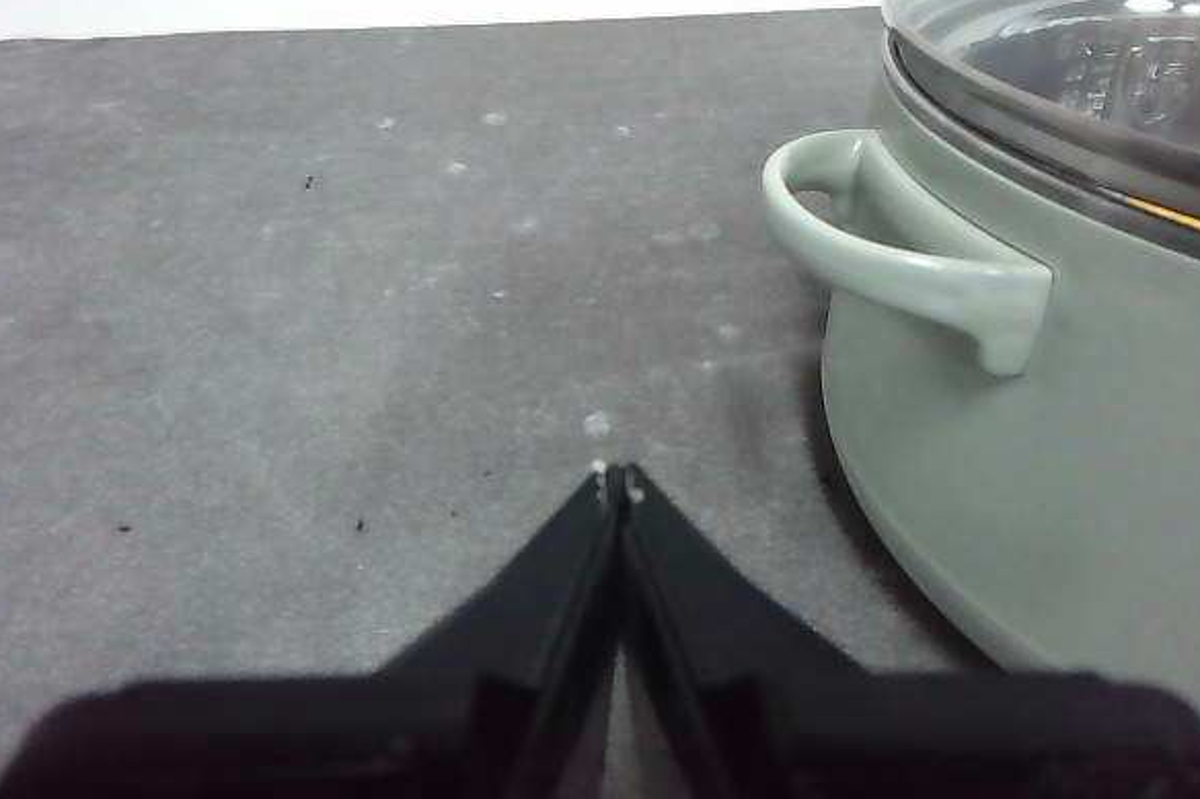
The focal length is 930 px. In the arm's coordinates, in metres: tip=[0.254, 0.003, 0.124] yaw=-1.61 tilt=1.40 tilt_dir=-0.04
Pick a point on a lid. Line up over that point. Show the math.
Lid: pixel (1098, 40)
Where the gripper would land: below the image
Offset right in the image ≈ 0.156 m
Offset up in the image ≈ 0.205 m
Image right, in the arm's axes = (cos(yaw), sin(yaw)) = (cos(-1.61), sin(-1.61)) = (-0.039, -0.999)
Image up, in the arm's axes = (-sin(yaw), cos(yaw)) = (0.999, -0.039)
Move = offset right * image right + offset up * image up = 0.156 * (-0.039, -0.999) + 0.205 * (0.999, -0.039) = (0.199, -0.164) m
Target = tip + move = (0.254, 0.003) + (0.199, -0.164) = (0.453, -0.161) m
Length of the move = sqrt(0.199^2 + (-0.164)^2) = 0.258 m
Lined up before moving (within 0.02 m)? 0.258 >= 0.02, so no
